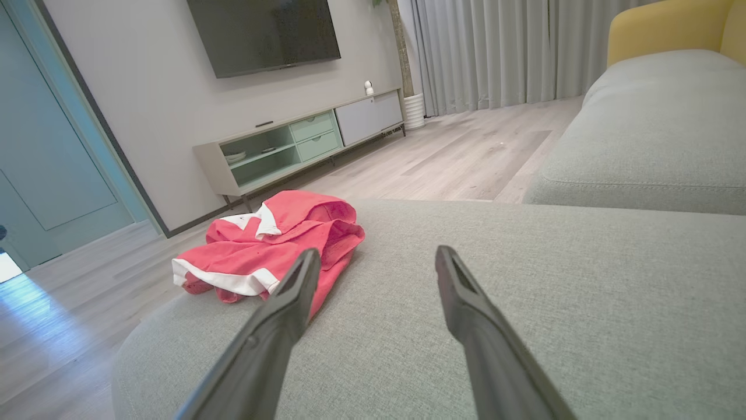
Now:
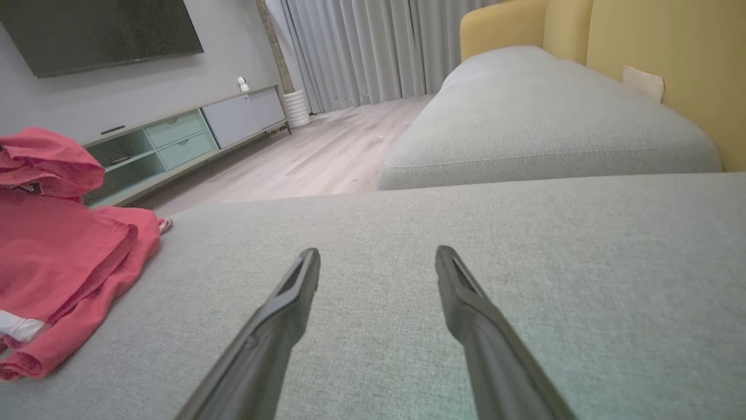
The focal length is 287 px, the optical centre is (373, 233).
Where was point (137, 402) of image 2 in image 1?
[396, 356]
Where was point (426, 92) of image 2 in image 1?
[556, 97]
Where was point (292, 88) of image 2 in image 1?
[412, 92]
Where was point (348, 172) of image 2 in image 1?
[467, 178]
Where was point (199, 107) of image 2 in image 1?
[333, 108]
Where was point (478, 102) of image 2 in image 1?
[655, 117]
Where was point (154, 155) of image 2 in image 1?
[293, 148]
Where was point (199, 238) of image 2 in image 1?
[386, 228]
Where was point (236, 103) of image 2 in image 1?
[363, 105]
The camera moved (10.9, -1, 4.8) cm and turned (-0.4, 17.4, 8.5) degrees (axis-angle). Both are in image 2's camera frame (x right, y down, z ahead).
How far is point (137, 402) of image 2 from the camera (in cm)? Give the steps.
In image 1: (396, 356)
Lens distortion: too large to triangulate
Depth ≈ 16.9 cm
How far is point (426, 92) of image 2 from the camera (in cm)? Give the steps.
In image 1: (556, 97)
Lens distortion: small
Without the rotation = (556, 97) rotated by (0.4, -17.4, -8.5) degrees = (433, 94)
Parallax in x = 433 - 426 = 7 px, too small to triangulate
Depth ≈ 341.2 cm
